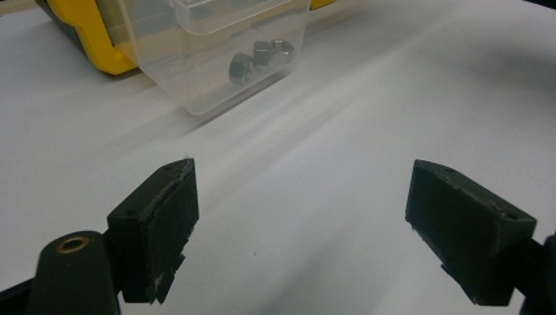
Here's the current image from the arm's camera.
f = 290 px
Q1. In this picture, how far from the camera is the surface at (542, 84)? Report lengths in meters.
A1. 0.313 m

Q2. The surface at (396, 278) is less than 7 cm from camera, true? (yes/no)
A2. no

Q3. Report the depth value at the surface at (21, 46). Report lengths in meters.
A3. 0.272 m

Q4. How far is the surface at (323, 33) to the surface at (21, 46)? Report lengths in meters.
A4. 0.311 m

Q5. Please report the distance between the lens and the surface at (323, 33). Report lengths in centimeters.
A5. 34.0 cm

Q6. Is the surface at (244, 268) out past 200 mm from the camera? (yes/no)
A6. no

